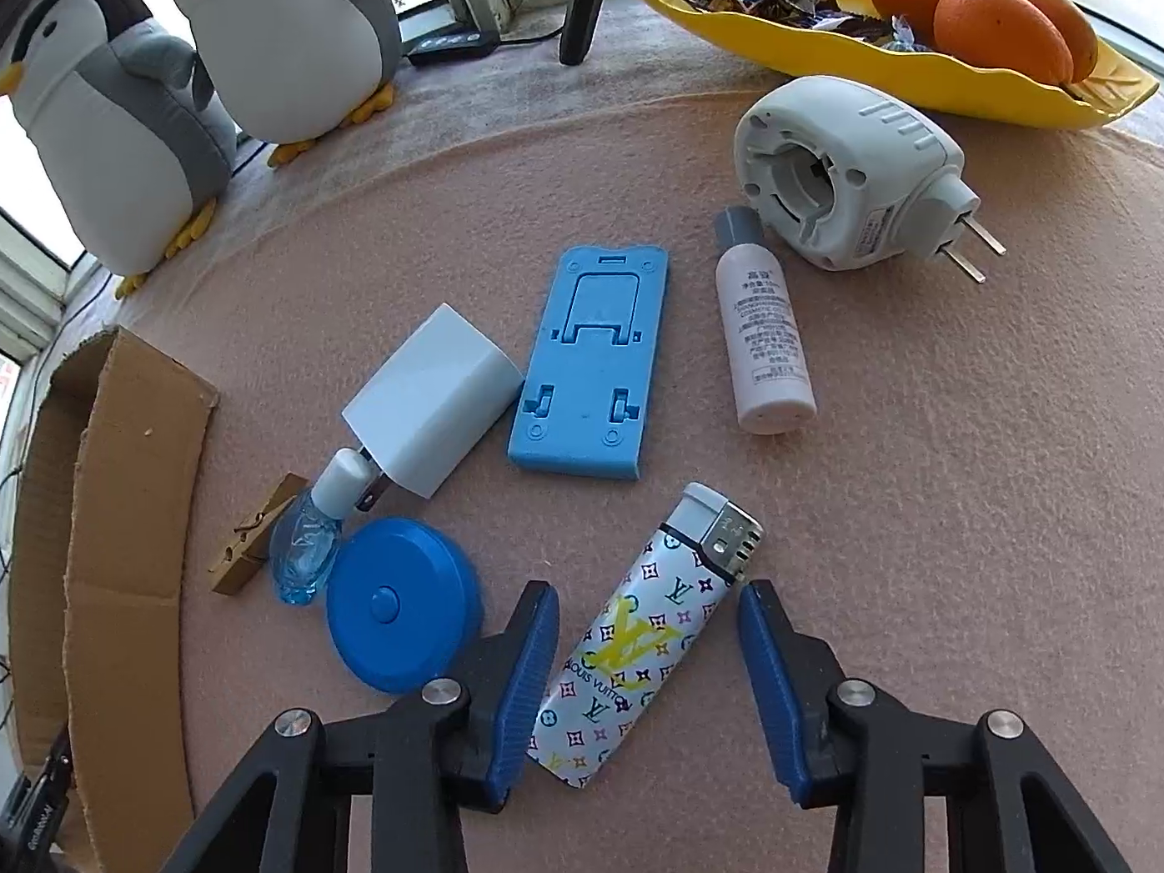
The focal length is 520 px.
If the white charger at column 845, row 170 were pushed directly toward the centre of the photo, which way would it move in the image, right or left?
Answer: Left.
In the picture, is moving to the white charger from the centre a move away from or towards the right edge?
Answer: Towards.
